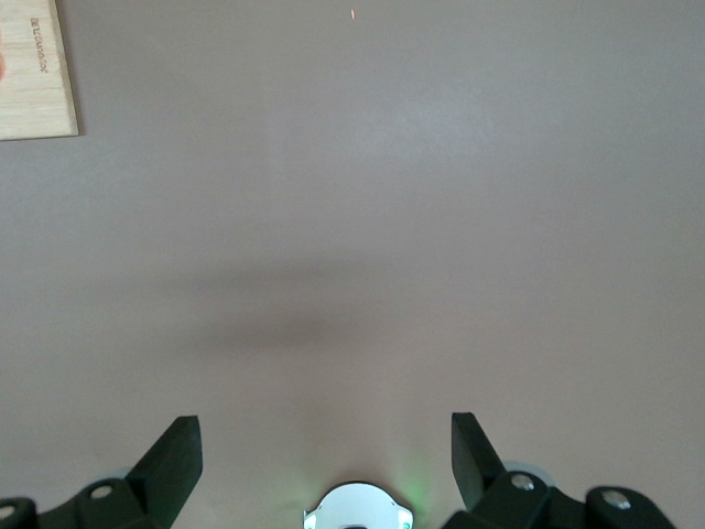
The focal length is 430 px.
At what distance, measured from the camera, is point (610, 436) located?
70.2cm

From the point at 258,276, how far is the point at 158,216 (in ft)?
0.58

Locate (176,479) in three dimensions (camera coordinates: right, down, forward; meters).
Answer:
(-0.055, 0.066, 0.130)

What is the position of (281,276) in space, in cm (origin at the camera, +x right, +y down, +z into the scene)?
(-11.5, 1.5, 66.4)

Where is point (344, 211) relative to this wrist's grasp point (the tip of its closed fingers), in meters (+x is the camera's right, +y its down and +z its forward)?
(-0.006, -0.143, 0.479)

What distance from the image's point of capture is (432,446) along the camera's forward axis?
0.71 m

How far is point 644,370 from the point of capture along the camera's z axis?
2.228 ft

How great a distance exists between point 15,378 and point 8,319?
104 millimetres

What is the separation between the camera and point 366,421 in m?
0.71

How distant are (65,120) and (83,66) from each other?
8.2 cm

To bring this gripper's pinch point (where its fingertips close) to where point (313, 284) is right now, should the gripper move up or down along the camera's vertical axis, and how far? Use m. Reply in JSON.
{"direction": "up", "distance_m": 0.031}

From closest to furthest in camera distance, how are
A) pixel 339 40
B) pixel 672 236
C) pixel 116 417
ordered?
1. pixel 339 40
2. pixel 672 236
3. pixel 116 417

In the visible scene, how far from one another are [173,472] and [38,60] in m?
0.72

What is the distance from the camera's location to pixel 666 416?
69.3 cm

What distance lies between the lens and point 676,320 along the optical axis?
66.2 cm

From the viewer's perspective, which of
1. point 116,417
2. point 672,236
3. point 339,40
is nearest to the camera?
point 339,40

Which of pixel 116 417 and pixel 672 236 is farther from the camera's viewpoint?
pixel 116 417

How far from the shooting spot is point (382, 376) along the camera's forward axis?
2.269 ft

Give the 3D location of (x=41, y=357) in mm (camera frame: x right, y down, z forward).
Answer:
(-519, 151, 697)

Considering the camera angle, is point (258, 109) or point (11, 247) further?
point (11, 247)

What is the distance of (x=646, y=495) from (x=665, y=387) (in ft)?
0.65

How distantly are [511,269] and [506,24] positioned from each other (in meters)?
0.35

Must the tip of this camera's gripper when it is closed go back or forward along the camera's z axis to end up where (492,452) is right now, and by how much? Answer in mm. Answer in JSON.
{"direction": "back", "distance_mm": 44}

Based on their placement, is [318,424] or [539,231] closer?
[539,231]

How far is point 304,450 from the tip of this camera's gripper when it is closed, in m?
0.61

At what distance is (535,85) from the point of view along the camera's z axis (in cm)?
60.4

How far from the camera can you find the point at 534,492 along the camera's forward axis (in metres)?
0.10
